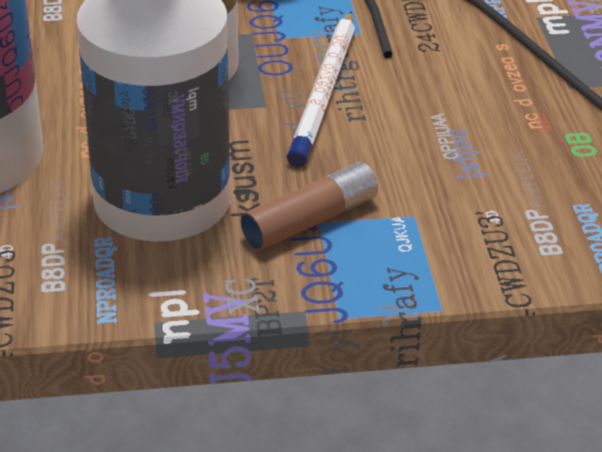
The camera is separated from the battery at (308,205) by 67 cm.
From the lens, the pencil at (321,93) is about 75 cm away.
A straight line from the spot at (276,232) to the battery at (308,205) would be 2 cm long.
